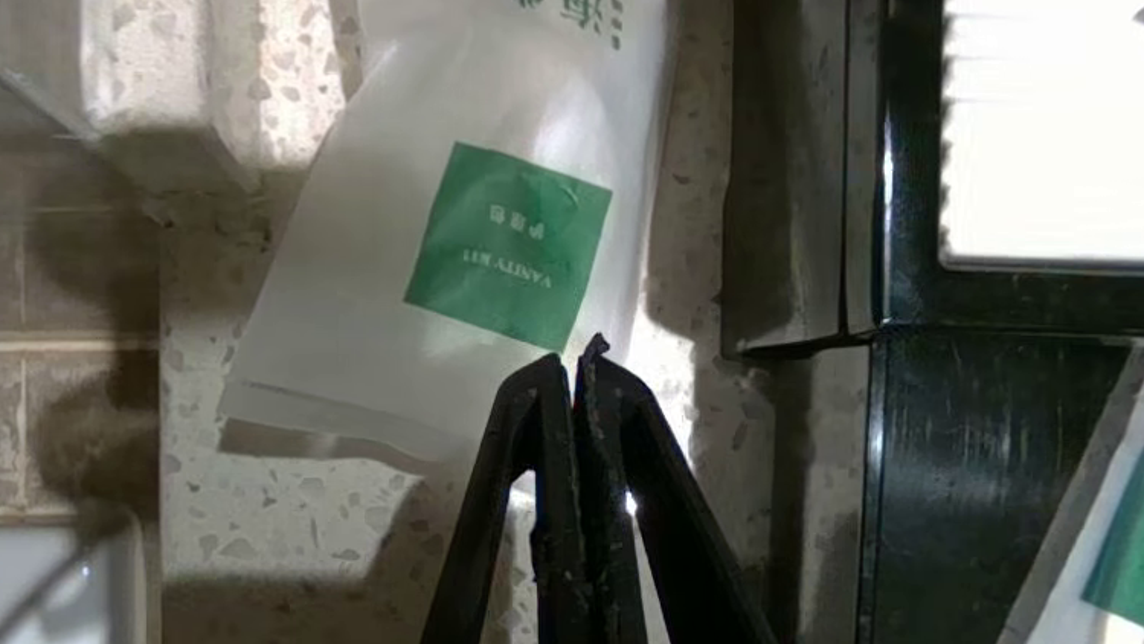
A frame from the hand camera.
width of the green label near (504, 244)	0.029 meters
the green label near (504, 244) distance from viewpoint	0.165 meters
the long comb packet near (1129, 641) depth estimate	0.168 meters
